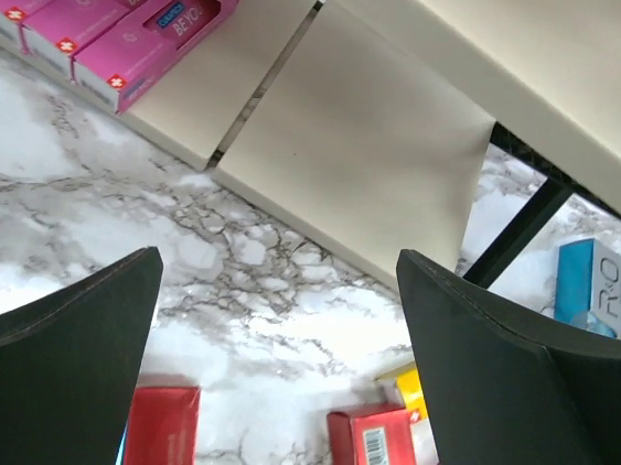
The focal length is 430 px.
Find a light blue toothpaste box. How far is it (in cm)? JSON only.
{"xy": [591, 271], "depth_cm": 44.5}
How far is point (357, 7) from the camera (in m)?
0.176
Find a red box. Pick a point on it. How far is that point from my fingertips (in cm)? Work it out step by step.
Where the fingertips would meet: at (275, 260), depth ≈ 14.9 cm
Red box: at (368, 434), depth ≈ 30.6 cm
Ahead = object depth - fingertip depth = 30.6 - 14.9 = 15.7 cm
Right of the fingertips ≈ 6.0 cm
Down from the fingertips ≈ 14.5 cm
Total distance = √(ahead² + right² + down²) = √(15.7² + 6.0² + 14.5²) = 22.2 cm
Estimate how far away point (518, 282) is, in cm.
45.5
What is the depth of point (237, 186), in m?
0.348
